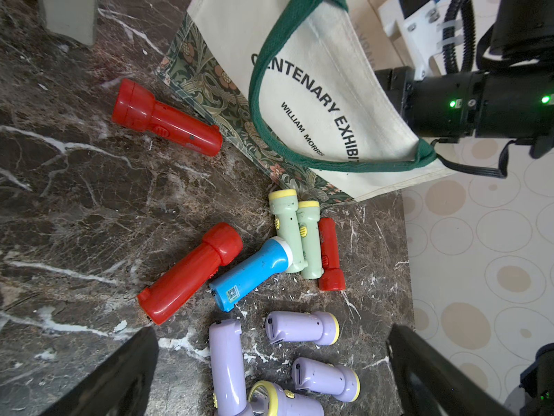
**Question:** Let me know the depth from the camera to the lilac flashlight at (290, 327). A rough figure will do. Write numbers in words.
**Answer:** Thirty-two centimetres

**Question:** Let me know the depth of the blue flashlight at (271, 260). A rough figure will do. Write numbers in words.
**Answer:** Thirty-two centimetres

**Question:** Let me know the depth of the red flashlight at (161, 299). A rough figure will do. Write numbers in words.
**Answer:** Twenty-three centimetres

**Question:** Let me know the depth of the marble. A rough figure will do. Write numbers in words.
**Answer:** Twenty-three centimetres

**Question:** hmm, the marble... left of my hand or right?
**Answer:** Left

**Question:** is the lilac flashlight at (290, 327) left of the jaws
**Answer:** No

